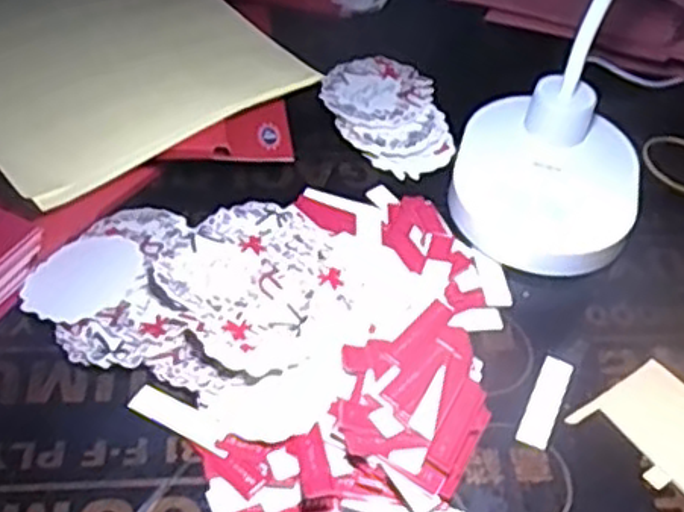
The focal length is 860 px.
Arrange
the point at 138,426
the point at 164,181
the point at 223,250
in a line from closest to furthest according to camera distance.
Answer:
the point at 138,426
the point at 223,250
the point at 164,181

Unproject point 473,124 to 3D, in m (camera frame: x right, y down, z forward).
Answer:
(0.091, -0.091, 0.594)

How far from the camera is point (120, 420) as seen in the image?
1.460 feet

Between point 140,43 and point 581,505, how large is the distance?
40.1 centimetres

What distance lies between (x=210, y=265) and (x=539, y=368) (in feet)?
0.642

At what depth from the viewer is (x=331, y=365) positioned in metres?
0.460

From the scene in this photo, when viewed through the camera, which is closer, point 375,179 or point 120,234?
point 120,234

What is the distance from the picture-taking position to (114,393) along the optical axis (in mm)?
456

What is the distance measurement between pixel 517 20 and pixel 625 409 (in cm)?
37.5

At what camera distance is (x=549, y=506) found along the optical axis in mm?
433

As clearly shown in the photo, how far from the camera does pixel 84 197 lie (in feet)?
1.702

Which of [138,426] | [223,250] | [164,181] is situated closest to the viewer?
[138,426]

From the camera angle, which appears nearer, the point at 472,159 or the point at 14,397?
the point at 14,397

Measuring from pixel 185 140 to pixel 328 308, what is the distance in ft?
0.483

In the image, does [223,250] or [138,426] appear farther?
[223,250]

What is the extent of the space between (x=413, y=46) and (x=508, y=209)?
0.760 ft

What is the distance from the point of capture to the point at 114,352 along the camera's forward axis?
1.517 ft

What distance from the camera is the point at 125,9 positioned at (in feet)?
1.999

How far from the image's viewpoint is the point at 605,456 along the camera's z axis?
45.5 cm

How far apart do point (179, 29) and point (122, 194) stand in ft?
0.444

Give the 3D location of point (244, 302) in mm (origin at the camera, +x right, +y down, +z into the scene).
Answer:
(-53, 25, 473)

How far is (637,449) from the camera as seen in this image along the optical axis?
45.8cm

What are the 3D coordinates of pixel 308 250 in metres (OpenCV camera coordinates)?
(-0.020, -0.003, 0.526)
